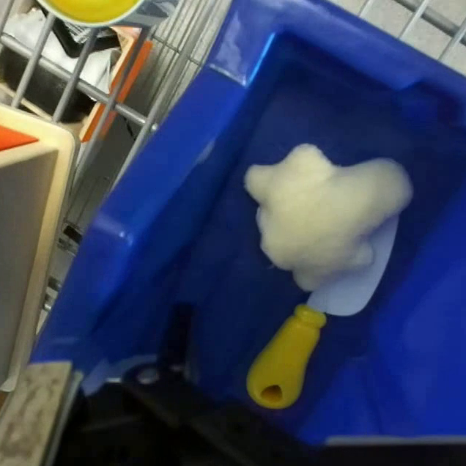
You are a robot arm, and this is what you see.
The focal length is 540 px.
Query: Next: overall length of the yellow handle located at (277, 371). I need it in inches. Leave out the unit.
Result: 2.0
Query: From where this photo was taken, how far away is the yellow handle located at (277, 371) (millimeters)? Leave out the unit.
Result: 252
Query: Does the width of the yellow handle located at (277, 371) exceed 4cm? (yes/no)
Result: No
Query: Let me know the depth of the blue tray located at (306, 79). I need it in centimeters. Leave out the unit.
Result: 21.1
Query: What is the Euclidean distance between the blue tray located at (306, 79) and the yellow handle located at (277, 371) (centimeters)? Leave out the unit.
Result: 13.0
